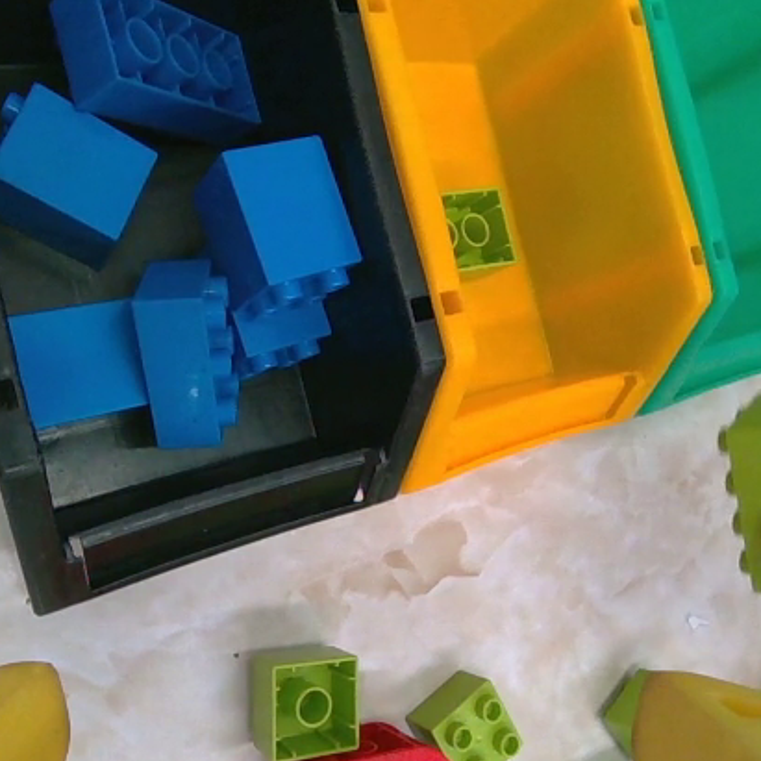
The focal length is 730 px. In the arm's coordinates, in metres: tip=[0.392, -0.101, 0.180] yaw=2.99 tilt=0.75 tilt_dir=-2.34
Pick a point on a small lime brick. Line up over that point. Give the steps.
Small lime brick: at (302, 684)
Where the gripper would land: (110, 603)
Error right in the picture ≈ 0.061 m
Error up in the picture ≈ -0.027 m
Picture right, in the arm's axes = (cos(yaw), sin(yaw)) = (cos(2.99), sin(2.99)) = (-0.989, 0.151)
Picture up, in the arm's axes = (-sin(yaw), cos(yaw)) = (-0.151, -0.989)
Move = error right * picture right + error up * picture up = 0.061 * (-0.989, 0.151) + (-0.027) * (-0.151, -0.989) = (-0.056, 0.036) m
Target = tip + move = (0.392, -0.101) + (-0.056, 0.036) = (0.336, -0.065) m
Length of the move = sqrt((-0.056)^2 + 0.036^2) = 0.067 m
Lined up already (within 0.02 m)? 0.067 >= 0.02, so no
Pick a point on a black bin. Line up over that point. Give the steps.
Black bin: at (306, 434)
Where the gripper would land: (110, 603)
Error right in the picture ≈ 0.066 m
Error up in the picture ≈ 0.059 m
Picture right, in the arm's axes = (cos(yaw), sin(yaw)) = (cos(2.99), sin(2.99)) = (-0.989, 0.151)
Picture up, in the arm's axes = (-sin(yaw), cos(yaw)) = (-0.151, -0.989)
Move = error right * picture right + error up * picture up = 0.066 * (-0.989, 0.151) + 0.059 * (-0.151, -0.989) = (-0.074, -0.048) m
Target = tip + move = (0.392, -0.101) + (-0.074, -0.048) = (0.318, -0.149) m
Length of the move = sqrt((-0.074)^2 + (-0.048)^2) = 0.088 m
Lined up already (within 0.02 m)? 0.088 >= 0.02, so no
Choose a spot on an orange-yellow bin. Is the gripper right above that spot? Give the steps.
Orange-yellow bin: at (519, 91)
Where the gripper would land: (110, 603)
Error right in the picture ≈ 0.150 m
Error up in the picture ≈ 0.206 m
Picture right, in the arm's axes = (cos(yaw), sin(yaw)) = (cos(2.99), sin(2.99)) = (-0.989, 0.151)
Picture up, in the arm's axes = (-sin(yaw), cos(yaw)) = (-0.151, -0.989)
Move = error right * picture right + error up * picture up = 0.150 * (-0.989, 0.151) + 0.206 * (-0.151, -0.989) = (-0.179, -0.181) m
Target = tip + move = (0.392, -0.101) + (-0.179, -0.181) = (0.213, -0.282) m
Length of the move = sqrt((-0.179)^2 + (-0.181)^2) = 0.255 m
Lined up (within 0.02 m)? 0.255 >= 0.02, so no
